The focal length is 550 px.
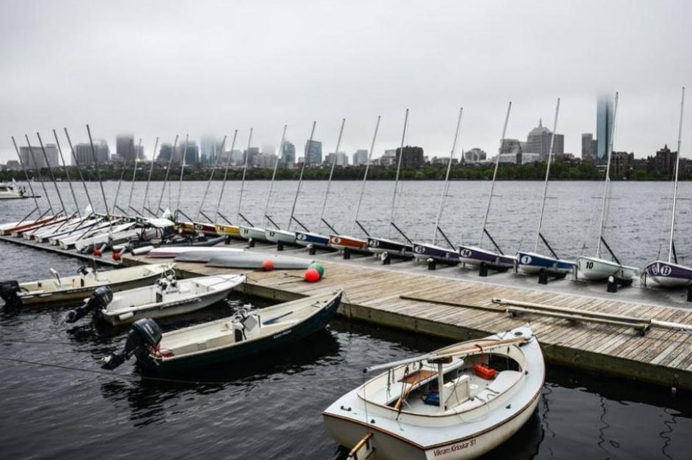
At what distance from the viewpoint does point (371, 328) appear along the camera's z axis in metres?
18.4

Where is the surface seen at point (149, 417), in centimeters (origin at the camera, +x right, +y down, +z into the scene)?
(-453, 432, 1251)

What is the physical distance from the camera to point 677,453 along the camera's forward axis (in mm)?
10725

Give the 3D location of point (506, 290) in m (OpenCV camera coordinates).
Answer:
(5.90, 2.23, 20.21)

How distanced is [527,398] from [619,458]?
1.98 metres

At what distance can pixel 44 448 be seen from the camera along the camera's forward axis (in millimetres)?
11102

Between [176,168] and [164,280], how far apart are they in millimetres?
52877

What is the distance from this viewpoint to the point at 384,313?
58.9 ft

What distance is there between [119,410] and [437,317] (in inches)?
366

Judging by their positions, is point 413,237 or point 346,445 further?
point 413,237

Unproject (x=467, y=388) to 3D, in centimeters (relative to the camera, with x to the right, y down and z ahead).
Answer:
(247, 322, 1118)

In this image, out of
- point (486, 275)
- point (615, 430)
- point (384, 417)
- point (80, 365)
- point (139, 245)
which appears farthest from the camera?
point (139, 245)

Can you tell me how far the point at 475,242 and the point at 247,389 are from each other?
3962 cm

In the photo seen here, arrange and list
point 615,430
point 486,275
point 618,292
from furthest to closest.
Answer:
point 486,275 > point 618,292 > point 615,430

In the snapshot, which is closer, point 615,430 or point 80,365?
point 615,430

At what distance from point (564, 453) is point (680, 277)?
11.4 m

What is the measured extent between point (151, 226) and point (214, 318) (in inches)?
673

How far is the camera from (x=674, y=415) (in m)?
12.1

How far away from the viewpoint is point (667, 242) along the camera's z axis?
50618mm

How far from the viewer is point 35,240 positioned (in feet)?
136

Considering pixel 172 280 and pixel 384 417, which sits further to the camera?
pixel 172 280

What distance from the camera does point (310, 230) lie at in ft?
205

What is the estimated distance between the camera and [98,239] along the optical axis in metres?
35.6
